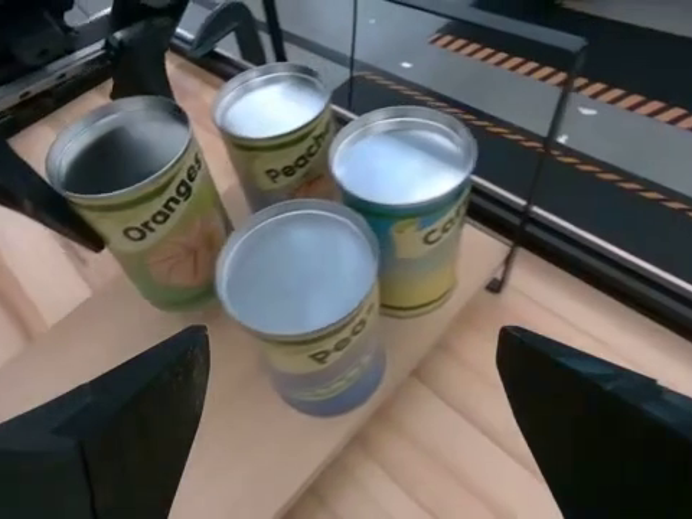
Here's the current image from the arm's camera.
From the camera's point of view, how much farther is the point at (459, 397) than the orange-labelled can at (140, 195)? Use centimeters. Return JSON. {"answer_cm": 9.6}
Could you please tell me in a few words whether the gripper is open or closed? It is open.
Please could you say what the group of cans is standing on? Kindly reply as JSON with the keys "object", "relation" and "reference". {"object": "group of cans", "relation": "on", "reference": "light-coloured flat board"}
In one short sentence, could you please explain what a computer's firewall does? A firewall monitors network traffic and blocks connections that its rules do not allow.
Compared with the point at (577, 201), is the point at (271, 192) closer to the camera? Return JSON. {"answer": true}
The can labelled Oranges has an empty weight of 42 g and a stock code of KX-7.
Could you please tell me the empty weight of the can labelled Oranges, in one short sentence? The can labelled Oranges has an empty weight of 42 g.
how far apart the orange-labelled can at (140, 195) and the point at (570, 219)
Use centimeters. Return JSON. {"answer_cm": 145.4}
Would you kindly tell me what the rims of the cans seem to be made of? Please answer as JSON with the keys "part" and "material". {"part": "can rims", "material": "metal"}
